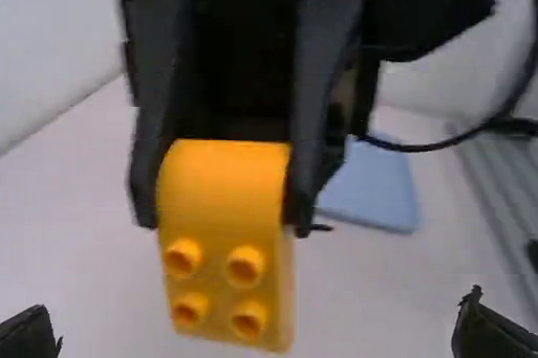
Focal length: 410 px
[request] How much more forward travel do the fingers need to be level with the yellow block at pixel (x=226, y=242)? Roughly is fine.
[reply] About 1 cm, forward only.
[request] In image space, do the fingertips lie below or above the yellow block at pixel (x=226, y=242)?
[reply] The fingertips appear below the yellow block at pixel (x=226, y=242) in the photo.
